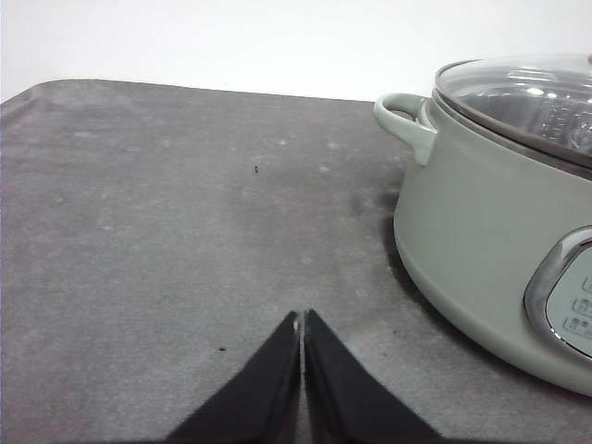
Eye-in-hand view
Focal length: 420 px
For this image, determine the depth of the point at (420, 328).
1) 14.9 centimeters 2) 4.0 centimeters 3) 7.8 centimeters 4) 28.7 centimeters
4

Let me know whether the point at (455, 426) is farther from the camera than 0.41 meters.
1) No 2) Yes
1

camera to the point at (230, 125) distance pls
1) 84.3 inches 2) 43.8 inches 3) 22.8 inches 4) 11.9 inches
3

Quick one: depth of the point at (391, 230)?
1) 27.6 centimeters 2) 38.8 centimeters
2

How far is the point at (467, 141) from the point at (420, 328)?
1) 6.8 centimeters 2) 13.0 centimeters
2

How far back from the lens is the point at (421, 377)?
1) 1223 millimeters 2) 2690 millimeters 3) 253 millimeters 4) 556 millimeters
3

